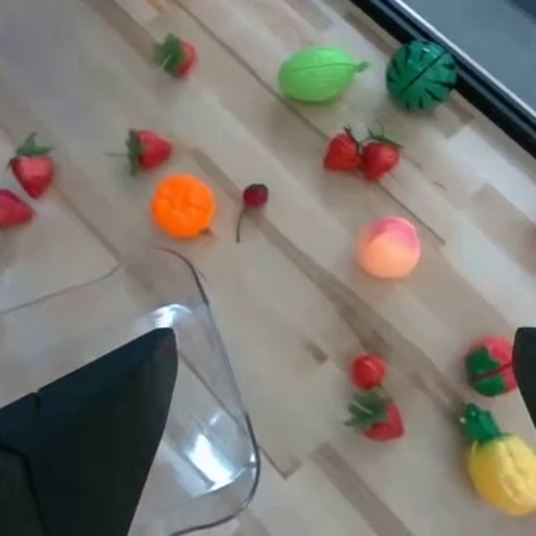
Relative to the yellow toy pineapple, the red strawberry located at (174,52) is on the left in the image.
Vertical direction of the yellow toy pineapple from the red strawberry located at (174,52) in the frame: down
